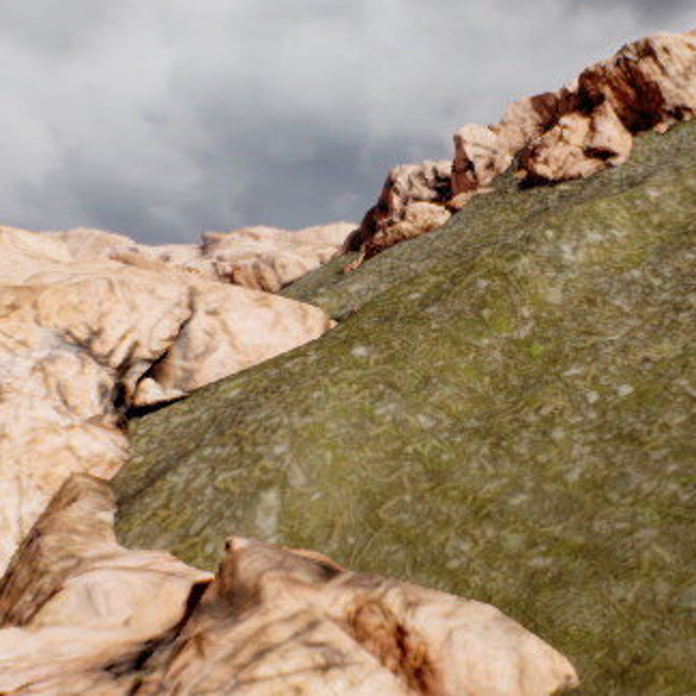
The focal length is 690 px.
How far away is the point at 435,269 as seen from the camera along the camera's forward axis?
1892 inches

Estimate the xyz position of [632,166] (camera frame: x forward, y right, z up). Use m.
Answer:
(64.93, 28.53, 18.21)

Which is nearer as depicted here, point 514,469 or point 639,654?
point 639,654

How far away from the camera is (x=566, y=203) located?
216ft

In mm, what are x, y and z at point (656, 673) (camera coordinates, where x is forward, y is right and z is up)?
(14678, 7005, -7403)

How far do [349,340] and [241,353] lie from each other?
28.2 feet

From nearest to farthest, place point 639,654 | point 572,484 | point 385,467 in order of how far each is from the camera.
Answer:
point 639,654 → point 572,484 → point 385,467

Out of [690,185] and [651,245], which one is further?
[690,185]

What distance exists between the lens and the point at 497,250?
45761 mm

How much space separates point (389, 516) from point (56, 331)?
2238cm

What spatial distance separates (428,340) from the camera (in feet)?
125

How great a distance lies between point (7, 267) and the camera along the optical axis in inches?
1746

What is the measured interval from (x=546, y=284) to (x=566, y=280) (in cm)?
146

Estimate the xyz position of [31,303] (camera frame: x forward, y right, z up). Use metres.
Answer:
(40.49, -16.59, 2.39)

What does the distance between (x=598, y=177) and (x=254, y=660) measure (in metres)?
63.6

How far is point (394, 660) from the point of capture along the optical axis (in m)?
17.1

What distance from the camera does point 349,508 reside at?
27062 mm

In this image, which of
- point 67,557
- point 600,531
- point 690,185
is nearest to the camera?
point 600,531

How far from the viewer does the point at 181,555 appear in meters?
26.2

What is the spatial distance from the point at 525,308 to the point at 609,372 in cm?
838

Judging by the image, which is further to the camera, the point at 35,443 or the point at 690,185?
the point at 690,185

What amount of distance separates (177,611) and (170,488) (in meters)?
8.09

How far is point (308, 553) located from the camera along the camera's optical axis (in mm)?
22904
